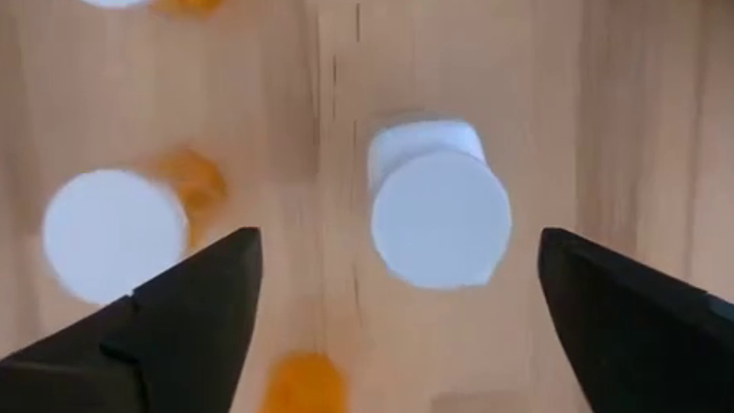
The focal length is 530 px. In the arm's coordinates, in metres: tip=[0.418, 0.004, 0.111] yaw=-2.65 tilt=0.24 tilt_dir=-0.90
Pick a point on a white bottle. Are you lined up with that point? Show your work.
White bottle: pixel (441, 214)
Spot straight below the gripper: (400, 208)
Gap right in the picture ≈ 0.011 m
Gap up in the picture ≈ -0.001 m
Picture right, in the arm's axes = (cos(yaw), sin(yaw)) = (cos(-2.65), sin(-2.65)) = (-0.882, -0.472)
Picture up, in the arm's axes = (-sin(yaw), cos(yaw)) = (0.472, -0.882)
Move = gap right * picture right + gap up * picture up = 0.011 * (-0.882, -0.472) + (-0.001) * (0.472, -0.882) = (-0.010, -0.004) m
New position = tip + move = (0.418, 0.004) + (-0.010, -0.004) = (0.408, 0.000) m
Length of the move = sqrt((-0.010)^2 + (-0.004)^2) = 0.011 m
Lined up (within 0.02 m)? 0.011 < 0.02, so yes
